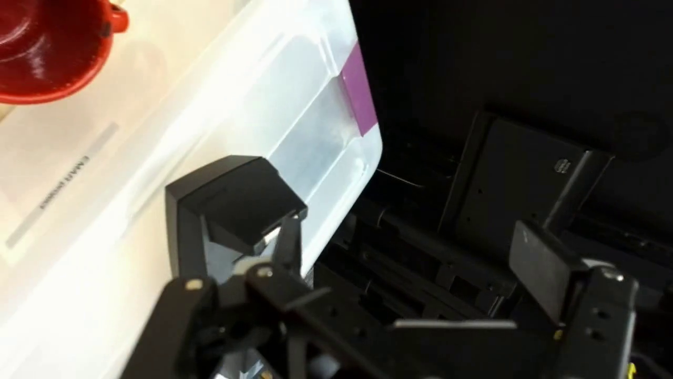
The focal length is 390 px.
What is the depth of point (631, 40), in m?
0.479
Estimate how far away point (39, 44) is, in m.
0.262
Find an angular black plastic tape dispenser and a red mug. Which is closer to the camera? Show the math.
Angular black plastic tape dispenser: pixel (232, 200), depth ≈ 20.1 cm
Red mug: pixel (57, 32), depth ≈ 25.8 cm
Compare the depths: 20.1 < 25.8
Closer: angular black plastic tape dispenser
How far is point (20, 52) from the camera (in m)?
0.258
